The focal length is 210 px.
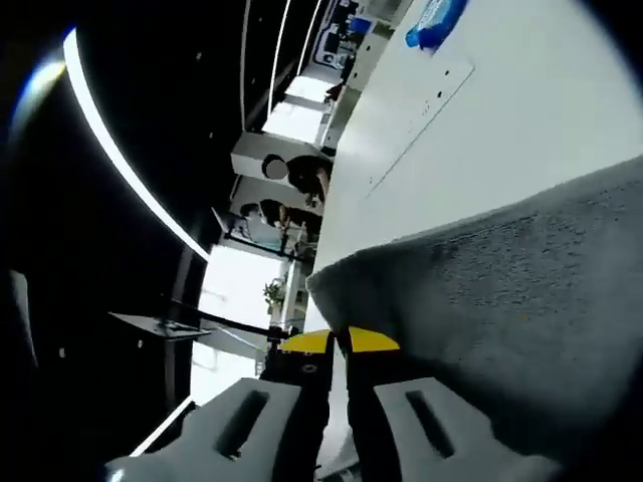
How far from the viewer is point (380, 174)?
1.091 ft

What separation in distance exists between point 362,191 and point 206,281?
15.889 ft

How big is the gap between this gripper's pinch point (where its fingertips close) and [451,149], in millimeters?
166

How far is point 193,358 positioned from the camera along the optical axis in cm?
329.1

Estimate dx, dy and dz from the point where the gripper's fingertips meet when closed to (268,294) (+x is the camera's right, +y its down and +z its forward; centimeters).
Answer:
(-100.3, 87.8, 291.3)

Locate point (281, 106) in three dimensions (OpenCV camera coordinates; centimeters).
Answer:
(-147.7, -360.9, 513.6)

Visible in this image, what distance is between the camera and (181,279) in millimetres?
3303

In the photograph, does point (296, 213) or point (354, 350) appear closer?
point (354, 350)

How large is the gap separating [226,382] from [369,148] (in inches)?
200.31

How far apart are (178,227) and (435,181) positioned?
10.925ft

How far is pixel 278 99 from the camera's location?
16.798 ft

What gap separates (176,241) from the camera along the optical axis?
3.060 m

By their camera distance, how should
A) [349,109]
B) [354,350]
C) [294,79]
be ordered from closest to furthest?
1. [354,350]
2. [349,109]
3. [294,79]

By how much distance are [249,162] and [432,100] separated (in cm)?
460.4

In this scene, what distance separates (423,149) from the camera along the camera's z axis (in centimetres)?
21.1

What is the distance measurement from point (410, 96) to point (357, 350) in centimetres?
34.4

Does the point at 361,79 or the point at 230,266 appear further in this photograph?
the point at 230,266

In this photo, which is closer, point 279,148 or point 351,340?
point 351,340

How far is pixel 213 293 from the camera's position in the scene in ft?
13.253

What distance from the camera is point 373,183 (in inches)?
13.98

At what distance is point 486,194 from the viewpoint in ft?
0.374

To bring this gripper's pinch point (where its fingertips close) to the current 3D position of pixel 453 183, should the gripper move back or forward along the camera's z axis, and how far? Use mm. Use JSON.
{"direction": "forward", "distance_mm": 24}

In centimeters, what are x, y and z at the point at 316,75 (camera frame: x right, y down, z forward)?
(-50.3, -474.5, 506.9)

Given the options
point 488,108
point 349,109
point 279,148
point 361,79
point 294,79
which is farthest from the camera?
point 294,79

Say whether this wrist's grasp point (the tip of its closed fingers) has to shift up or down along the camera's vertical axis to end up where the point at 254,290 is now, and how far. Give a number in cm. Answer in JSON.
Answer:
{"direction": "down", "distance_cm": 118.6}

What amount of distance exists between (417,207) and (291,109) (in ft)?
20.228

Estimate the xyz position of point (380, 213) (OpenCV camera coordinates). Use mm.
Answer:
(66, -29, 298)
